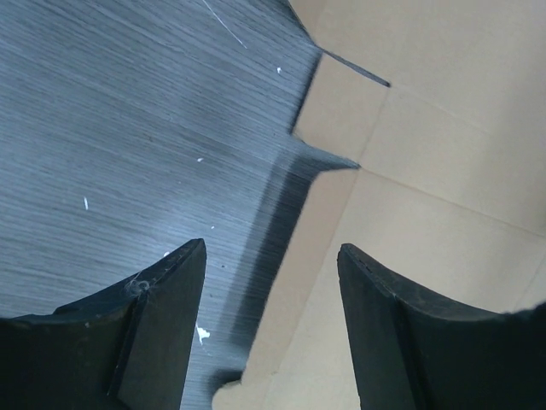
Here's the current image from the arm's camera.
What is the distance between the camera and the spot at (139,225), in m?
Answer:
0.204 m.
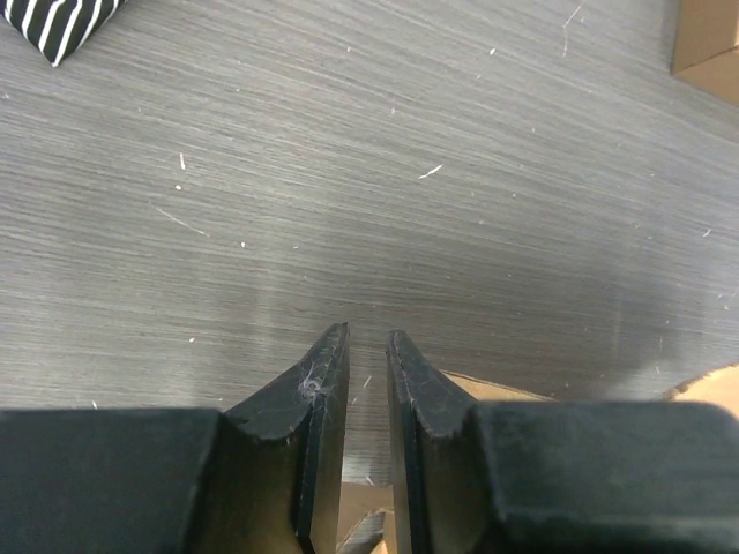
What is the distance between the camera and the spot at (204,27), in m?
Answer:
0.302 m.
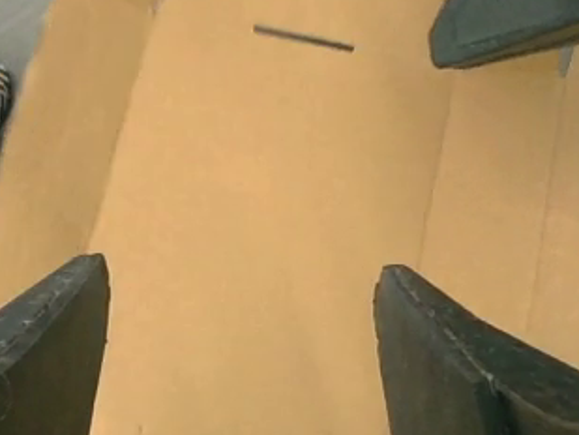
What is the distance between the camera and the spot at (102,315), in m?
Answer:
0.146 m.
